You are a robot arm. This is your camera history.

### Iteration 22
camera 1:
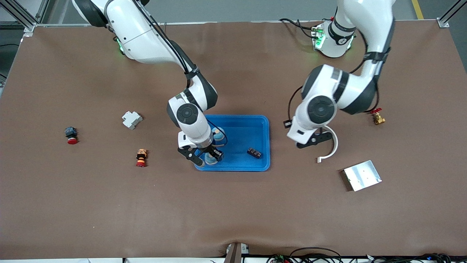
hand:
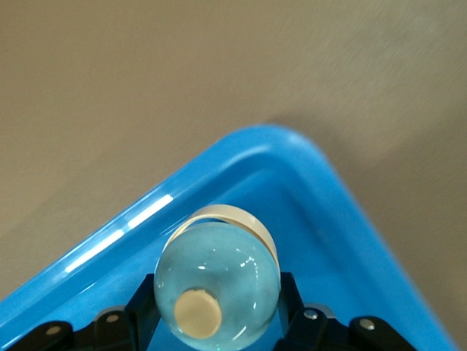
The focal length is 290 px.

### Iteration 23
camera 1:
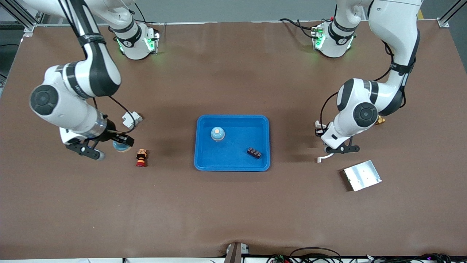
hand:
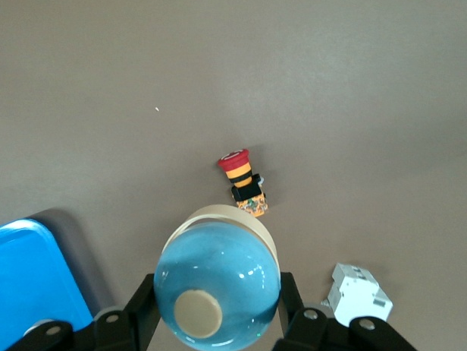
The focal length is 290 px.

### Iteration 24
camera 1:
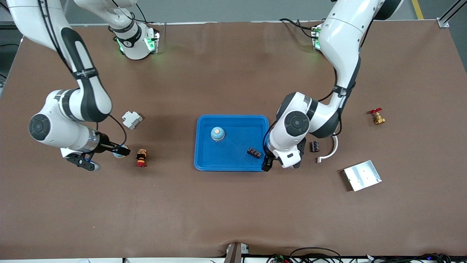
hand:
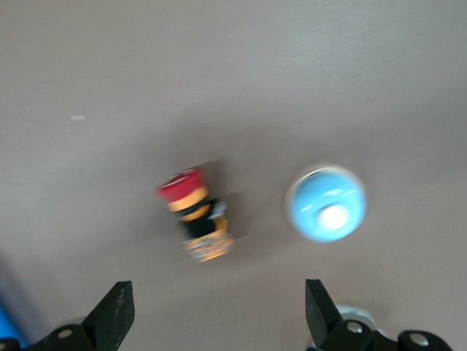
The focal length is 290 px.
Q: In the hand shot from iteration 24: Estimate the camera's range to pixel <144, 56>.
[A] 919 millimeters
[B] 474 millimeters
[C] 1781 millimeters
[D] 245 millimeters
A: D
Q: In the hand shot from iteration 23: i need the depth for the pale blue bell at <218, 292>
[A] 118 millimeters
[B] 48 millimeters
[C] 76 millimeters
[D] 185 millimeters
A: A
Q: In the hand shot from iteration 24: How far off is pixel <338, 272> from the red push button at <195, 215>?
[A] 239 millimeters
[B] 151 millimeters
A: B
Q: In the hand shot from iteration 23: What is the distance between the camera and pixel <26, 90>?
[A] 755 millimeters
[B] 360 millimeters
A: B
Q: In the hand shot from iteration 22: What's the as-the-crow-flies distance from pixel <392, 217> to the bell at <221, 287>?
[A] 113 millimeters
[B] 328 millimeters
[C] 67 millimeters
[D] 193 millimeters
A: A
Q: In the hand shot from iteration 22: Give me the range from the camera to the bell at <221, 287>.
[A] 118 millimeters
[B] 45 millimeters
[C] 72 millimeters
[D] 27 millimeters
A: A
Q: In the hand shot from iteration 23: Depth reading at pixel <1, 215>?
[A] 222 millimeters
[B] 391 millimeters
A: B
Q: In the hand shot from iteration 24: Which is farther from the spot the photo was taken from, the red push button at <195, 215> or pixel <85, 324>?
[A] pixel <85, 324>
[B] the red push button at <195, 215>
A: B
